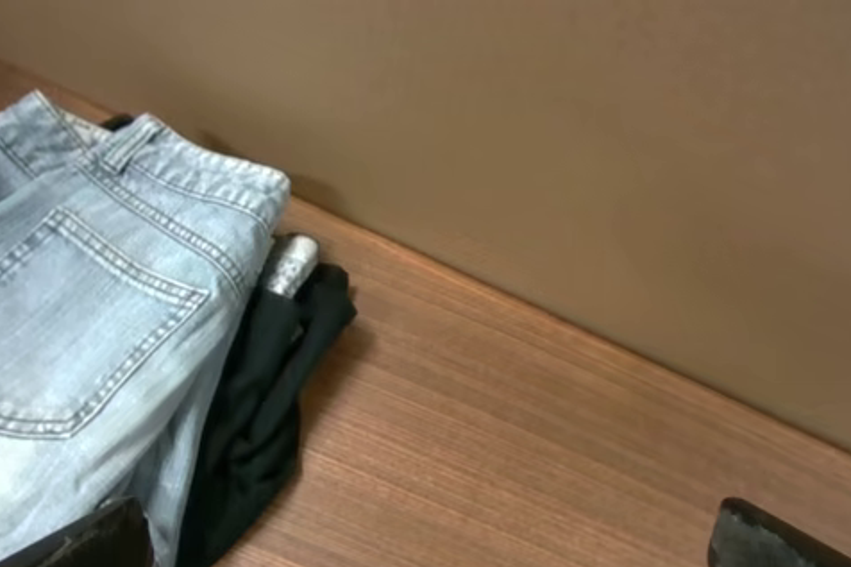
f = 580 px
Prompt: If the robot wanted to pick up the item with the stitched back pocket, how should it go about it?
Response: Pinch the waistband firmly and lift slowly

Prompt: Is the pants @ (33, 340) at a distance of less than 800 millimetres from the tips of the gripper fingers? Reply YES or NO.
Response: YES

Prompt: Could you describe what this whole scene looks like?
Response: A small pile of clothing sits on the left side of a wood-grain surface, with light blue denim on top and dark fabric poking out beneath it. A plain brown wall or panel runs behind the surface, and the rest of the surface is mostly bare. Dark gripper tips show at the bottom corners.

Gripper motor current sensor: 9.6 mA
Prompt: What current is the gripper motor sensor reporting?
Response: The gripper motor current sensor reads 9.6 mA.

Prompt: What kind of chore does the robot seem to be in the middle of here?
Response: Sorting or stacking clothes

